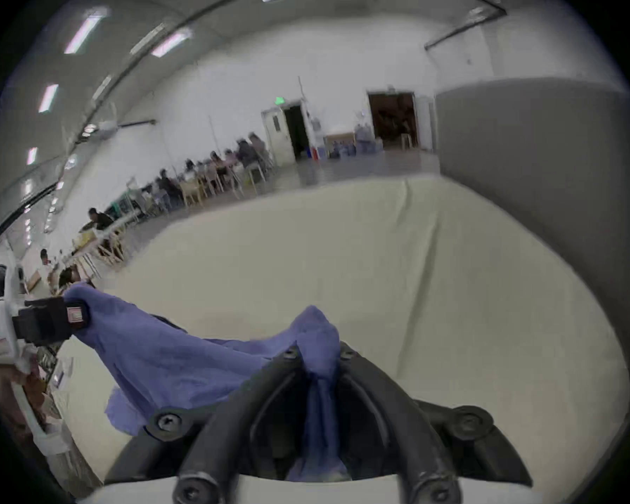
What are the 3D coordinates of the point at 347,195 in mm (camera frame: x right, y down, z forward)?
(156, -272, 922)

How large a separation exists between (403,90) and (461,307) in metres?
7.583

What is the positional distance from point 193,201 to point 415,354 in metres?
6.180

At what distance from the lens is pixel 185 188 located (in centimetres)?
444.9

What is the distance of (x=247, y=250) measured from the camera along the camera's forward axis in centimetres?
65.9

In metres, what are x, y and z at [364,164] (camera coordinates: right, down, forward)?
(1.172, -2.112, 4.424)

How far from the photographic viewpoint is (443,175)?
0.974m

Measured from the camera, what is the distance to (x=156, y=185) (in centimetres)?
455.6

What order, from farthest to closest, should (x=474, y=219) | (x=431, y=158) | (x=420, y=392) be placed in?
(x=431, y=158), (x=474, y=219), (x=420, y=392)

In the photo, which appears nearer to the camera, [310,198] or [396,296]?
[396,296]

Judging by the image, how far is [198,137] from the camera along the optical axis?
6.013m

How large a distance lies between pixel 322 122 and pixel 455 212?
6.564m

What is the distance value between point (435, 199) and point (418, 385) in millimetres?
721

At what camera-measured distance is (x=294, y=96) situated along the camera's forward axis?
523.4cm

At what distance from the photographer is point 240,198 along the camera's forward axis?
12.575 ft

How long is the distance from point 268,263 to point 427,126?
21.985 ft

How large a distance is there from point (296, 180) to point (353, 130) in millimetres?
3321

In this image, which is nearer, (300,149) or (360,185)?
(360,185)

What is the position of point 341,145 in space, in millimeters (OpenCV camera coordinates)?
(807, -3273, 5568)

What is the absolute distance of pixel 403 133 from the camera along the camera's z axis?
19.508 feet

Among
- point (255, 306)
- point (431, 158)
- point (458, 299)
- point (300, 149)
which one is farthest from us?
point (300, 149)

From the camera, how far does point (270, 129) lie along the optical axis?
5927 millimetres

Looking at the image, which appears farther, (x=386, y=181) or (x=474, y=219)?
(x=386, y=181)
